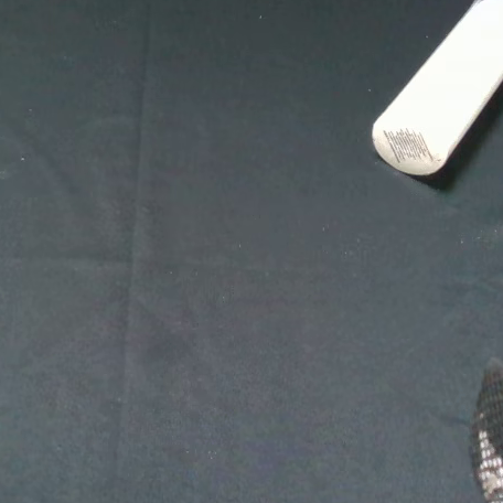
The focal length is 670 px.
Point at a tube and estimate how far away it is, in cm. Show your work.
Position in the image: (451, 89)
Edge pixels: (429, 58), (486, 104)
Apparent size = sqrt((486 - 429)**2 + (104 - 58)**2) = 73 px
Real size ~ 4.8 cm
Distance = focal length * real size / apparent size = 670 * 4.8 / 73 = 44.1 cm
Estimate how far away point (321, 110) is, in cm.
47.9
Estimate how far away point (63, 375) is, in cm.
36.5
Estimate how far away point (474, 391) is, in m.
0.371
